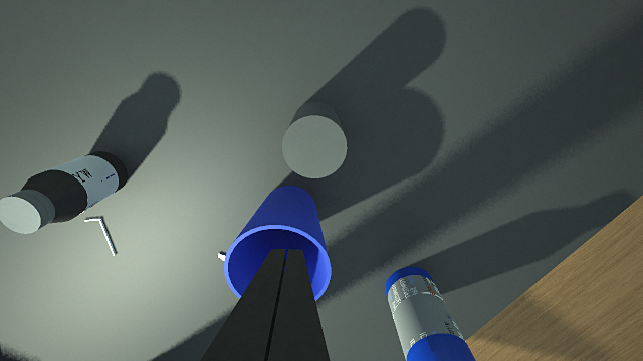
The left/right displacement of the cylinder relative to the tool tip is 0.01 meters to the right.
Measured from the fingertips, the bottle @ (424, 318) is 0.22 meters away.
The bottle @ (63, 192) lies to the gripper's left.
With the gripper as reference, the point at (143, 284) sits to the left.
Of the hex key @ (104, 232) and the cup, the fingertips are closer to the cup.
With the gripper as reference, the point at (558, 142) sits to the right.
